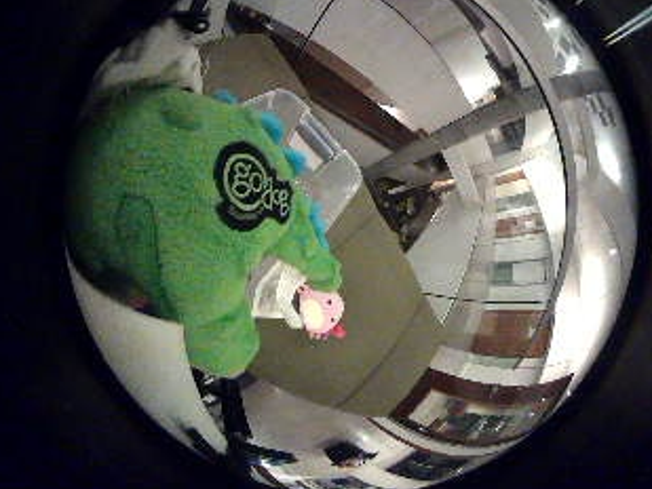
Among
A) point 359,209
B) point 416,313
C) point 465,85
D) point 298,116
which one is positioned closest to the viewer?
point 298,116

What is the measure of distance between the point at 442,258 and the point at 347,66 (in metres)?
5.506

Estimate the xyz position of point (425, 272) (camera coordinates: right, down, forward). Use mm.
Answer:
(1962, 660, 2865)

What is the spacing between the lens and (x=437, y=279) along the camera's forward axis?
2.543 m

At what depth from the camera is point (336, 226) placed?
1.772ft

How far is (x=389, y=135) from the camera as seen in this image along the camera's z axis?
13.442ft

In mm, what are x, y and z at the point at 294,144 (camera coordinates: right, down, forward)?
(-92, -259, 367)

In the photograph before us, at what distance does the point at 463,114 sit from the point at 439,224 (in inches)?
121.15

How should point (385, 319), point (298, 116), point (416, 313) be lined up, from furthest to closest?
point (416, 313) → point (385, 319) → point (298, 116)

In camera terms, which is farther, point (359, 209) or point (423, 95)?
point (423, 95)

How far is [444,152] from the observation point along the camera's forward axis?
3240mm

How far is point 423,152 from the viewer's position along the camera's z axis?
356.3 centimetres

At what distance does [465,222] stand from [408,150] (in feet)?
8.999

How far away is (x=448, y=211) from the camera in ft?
12.965

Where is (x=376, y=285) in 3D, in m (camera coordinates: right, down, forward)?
(0.197, 0.170, 0.619)

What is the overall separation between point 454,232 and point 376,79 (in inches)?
165.18

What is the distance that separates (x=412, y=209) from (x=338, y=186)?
574.2 centimetres

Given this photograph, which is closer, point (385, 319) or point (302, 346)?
point (302, 346)

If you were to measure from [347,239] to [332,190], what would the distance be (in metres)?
0.196

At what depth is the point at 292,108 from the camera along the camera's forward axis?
27.8cm

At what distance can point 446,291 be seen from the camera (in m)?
2.221

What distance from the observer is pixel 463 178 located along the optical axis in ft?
10.839
